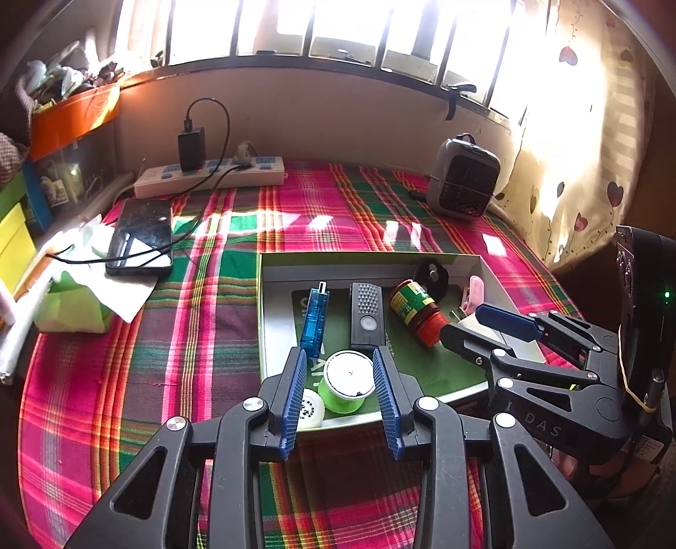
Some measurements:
Tell me the distance between point column 330, row 506 and point column 415, row 483. Report lengths in centimeters. Return JSON.
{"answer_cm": 5.9}
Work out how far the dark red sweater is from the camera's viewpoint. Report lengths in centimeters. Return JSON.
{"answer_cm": null}
Point to a green spool. Return JSON.
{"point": [347, 380]}
If you measured straight from point column 477, row 89 to point column 236, row 360 with a ruler, what would you get in centimeters? Return JSON.
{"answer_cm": 68.9}
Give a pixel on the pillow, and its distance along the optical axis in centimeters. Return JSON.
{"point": null, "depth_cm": null}
